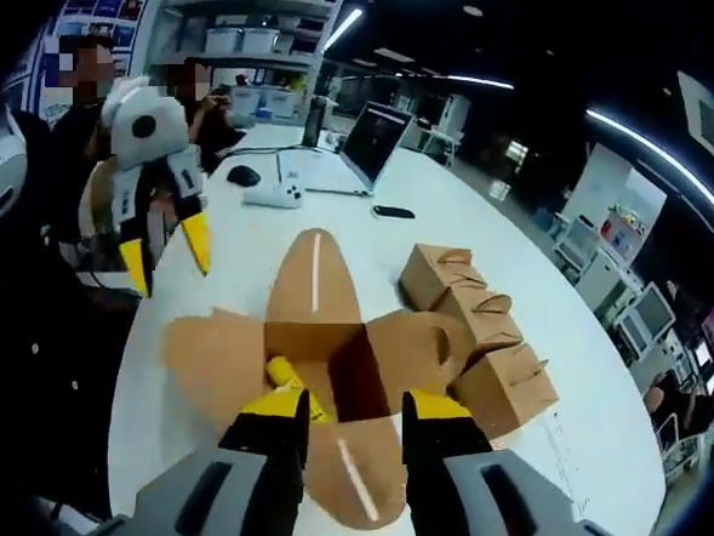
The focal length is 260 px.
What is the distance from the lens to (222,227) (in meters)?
0.429

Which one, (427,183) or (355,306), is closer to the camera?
(355,306)

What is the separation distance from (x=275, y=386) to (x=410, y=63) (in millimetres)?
6478

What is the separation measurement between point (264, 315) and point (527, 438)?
41.4 centimetres

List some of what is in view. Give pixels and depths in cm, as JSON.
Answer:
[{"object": "opened brown paper box", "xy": [325, 370], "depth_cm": 27.5}]

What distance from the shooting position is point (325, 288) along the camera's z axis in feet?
0.777

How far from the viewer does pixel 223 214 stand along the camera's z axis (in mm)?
462

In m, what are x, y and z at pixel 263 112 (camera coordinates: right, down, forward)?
(-0.727, -1.224, 1.636)

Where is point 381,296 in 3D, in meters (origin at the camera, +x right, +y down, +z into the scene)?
(0.038, 0.045, 0.402)

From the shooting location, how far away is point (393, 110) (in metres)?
0.649

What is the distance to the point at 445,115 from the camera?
4.877 metres

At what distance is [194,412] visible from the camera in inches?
7.44

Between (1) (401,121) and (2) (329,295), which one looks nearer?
(2) (329,295)

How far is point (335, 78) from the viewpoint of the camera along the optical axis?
4749 millimetres

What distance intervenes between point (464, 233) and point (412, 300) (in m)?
0.412

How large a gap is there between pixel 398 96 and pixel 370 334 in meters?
6.386

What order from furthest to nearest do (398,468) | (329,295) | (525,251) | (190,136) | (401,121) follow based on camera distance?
(190,136) → (525,251) → (401,121) → (329,295) → (398,468)

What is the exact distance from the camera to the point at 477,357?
27.8cm
